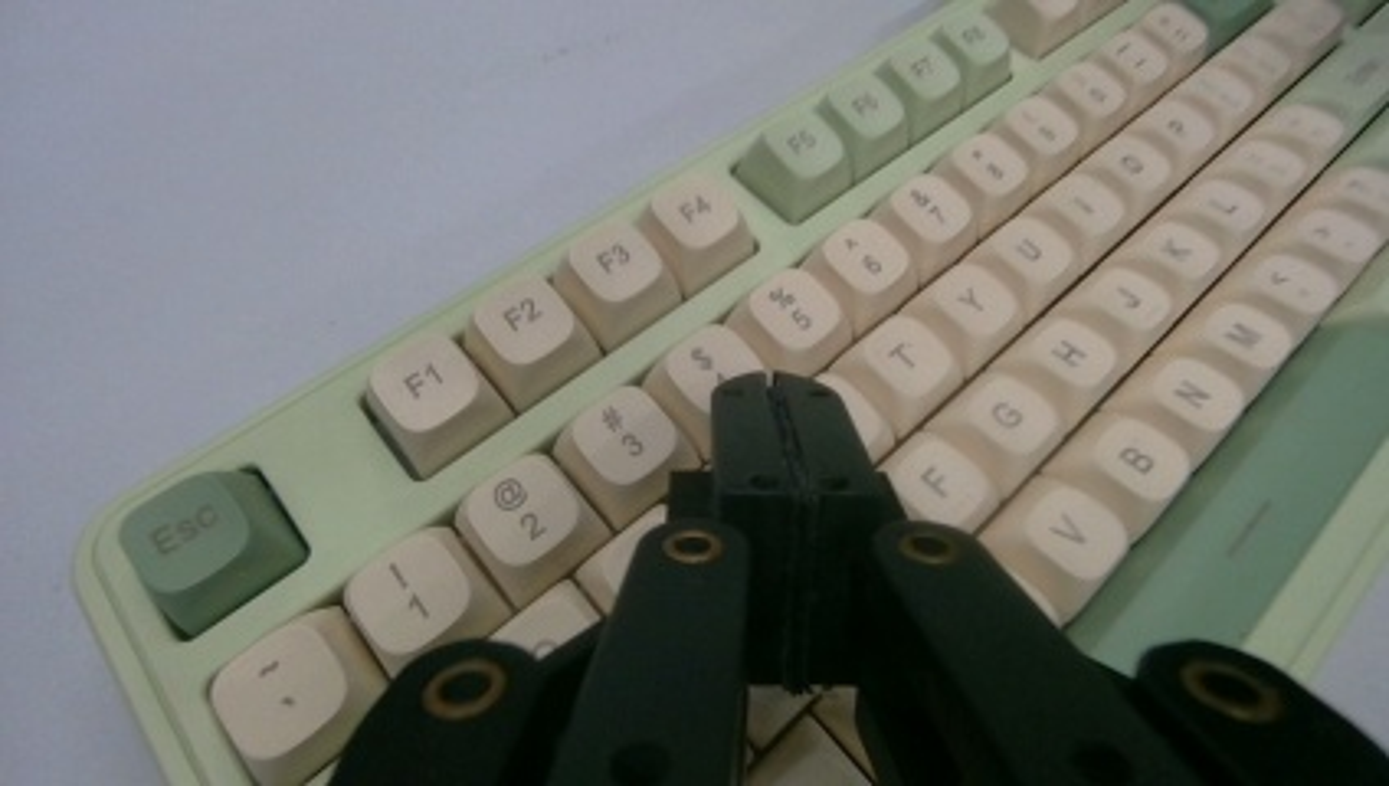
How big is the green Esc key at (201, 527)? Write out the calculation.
True size ~ 1.9 cm
Edges: (174, 487), (248, 599)
Size in pixels = sqrt((248 - 174)**2 + (599 - 487)**2) = 134 px
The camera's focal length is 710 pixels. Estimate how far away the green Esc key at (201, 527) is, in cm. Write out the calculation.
Depth = focal length * true size / size in pixels = 710 * 1.9 / 134 = 10.1 cm
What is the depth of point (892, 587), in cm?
6.3
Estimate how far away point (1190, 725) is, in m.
0.053
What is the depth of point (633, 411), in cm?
11.4
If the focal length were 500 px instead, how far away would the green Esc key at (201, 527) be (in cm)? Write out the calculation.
Depth = focal length * true size / size in pixels = 500 * 1.9 / 134 = 7.1 cm
